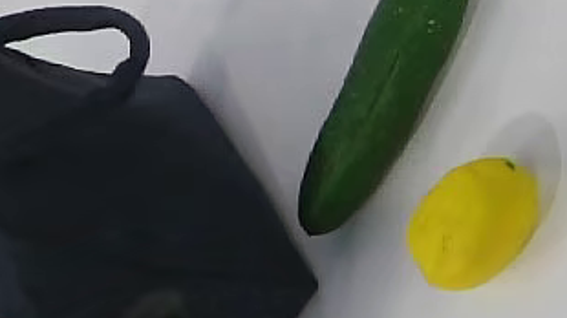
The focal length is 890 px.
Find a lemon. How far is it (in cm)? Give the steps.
Pixel: (474, 223)
Opposite edges: (423, 273), (528, 169)
Size in the image = sqrt((528 - 423)^2 + (273 - 169)^2) = 148 px
Real size ≈ 6.5 cm
Distance = focal length * real size / size in the image = 890 * 6.5 / 148 = 39.1 cm
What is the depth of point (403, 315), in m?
0.45
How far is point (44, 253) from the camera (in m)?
0.41
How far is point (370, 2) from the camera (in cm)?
52.4
